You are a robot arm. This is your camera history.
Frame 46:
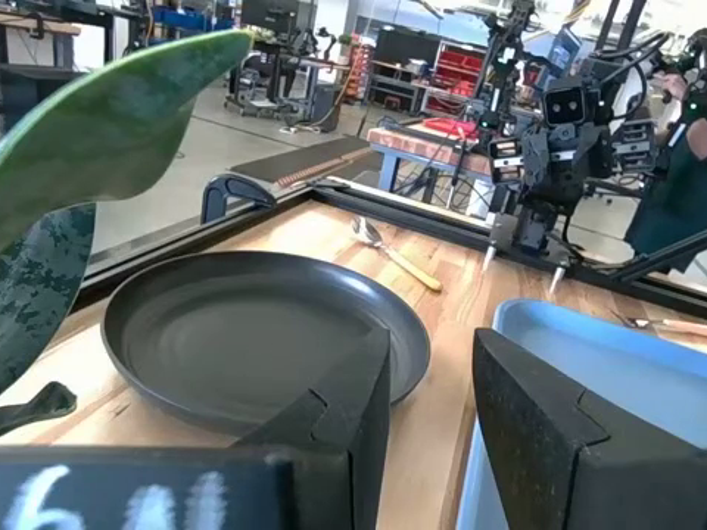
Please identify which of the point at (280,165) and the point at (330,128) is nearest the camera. the point at (280,165)
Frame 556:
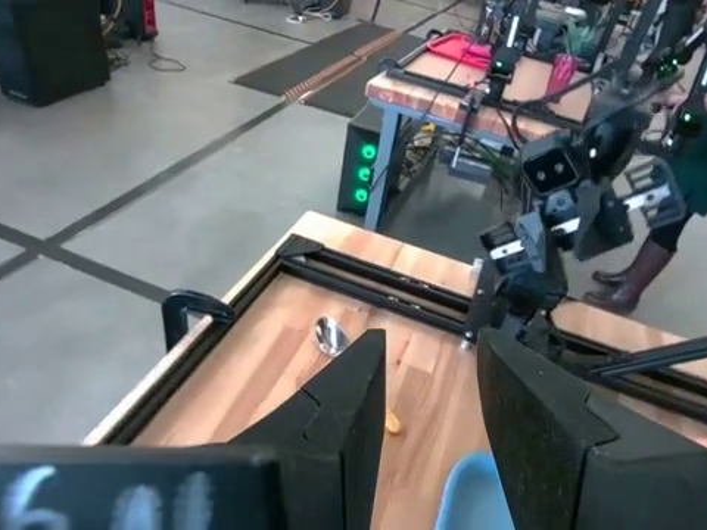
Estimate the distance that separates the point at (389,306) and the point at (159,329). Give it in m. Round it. roughly 1.3 metres
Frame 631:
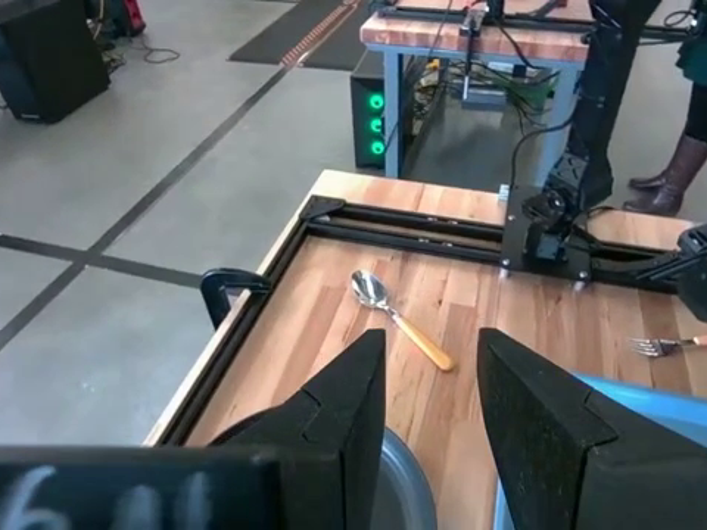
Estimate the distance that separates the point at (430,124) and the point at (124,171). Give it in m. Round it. roughly 1.7 metres
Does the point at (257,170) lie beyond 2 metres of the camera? yep
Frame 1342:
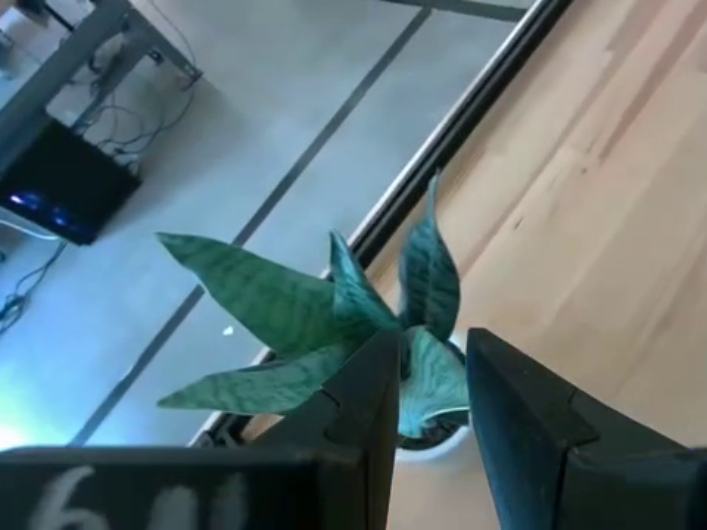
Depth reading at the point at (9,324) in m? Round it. roughly 2.6 metres
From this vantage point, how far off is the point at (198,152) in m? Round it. roughly 2.5 metres
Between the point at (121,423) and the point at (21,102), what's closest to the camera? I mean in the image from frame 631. the point at (121,423)
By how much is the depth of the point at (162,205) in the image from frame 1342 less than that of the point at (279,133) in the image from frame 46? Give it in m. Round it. 3.1 metres
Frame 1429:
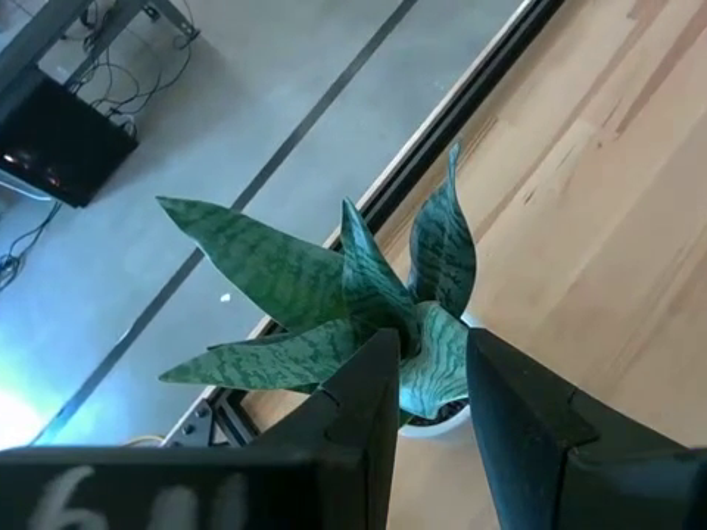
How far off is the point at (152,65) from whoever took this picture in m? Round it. roughly 2.9 metres
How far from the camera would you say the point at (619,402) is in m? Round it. roughly 0.3 metres
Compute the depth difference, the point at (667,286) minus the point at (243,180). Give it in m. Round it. roughly -1.7 metres
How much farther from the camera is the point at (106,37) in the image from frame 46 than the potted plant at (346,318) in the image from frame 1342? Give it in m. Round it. 3.7 metres
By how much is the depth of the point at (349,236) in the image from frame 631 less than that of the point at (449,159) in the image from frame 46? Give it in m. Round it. 1.0 metres
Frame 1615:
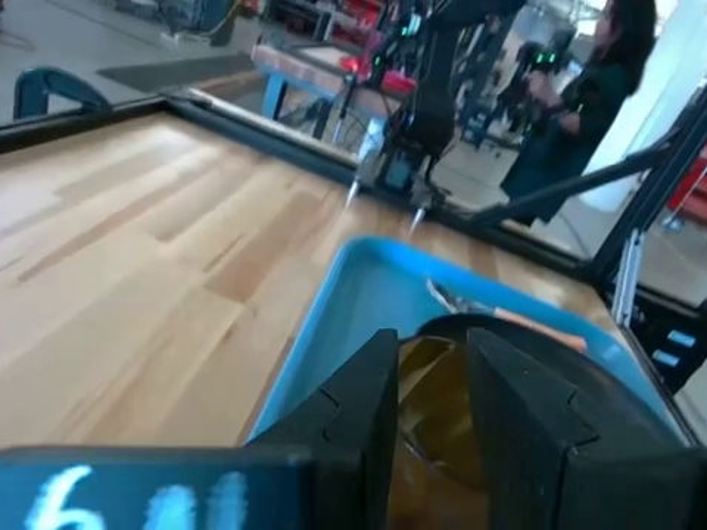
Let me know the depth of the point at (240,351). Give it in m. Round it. roughly 0.4 metres
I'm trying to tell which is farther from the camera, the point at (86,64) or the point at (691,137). the point at (86,64)
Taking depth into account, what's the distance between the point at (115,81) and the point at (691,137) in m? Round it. roughly 3.8 metres
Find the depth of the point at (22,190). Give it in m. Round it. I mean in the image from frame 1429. roughly 2.9 metres
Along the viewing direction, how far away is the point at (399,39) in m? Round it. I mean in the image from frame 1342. roughly 2.1 metres
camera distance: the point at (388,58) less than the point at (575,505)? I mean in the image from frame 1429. nope
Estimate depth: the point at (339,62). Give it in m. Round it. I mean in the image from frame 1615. roughly 2.0 metres
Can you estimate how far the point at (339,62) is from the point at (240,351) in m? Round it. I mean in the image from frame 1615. roughly 1.9 metres
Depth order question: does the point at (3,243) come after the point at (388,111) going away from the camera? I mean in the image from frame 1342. yep
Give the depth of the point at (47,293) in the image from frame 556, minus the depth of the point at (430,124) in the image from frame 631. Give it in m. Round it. -0.9 metres
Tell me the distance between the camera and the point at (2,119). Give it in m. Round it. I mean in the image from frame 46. roughly 3.4 metres
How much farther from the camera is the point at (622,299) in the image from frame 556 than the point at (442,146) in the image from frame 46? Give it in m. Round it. 0.3 metres
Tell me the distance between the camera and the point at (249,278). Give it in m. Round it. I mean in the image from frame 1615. roughly 0.4 metres
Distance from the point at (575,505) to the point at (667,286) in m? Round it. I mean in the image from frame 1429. roughly 0.3 metres
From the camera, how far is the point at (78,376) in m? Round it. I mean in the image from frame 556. roughly 1.6 metres
